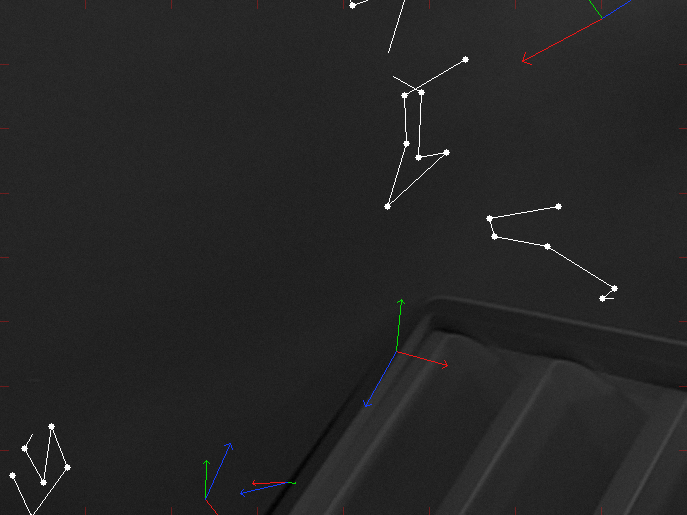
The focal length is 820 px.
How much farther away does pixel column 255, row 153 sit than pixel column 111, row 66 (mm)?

48

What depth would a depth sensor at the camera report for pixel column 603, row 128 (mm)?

532

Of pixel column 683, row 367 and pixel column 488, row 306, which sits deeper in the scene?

pixel column 488, row 306

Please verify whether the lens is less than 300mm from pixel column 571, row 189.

no

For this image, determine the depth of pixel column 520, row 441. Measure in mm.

371

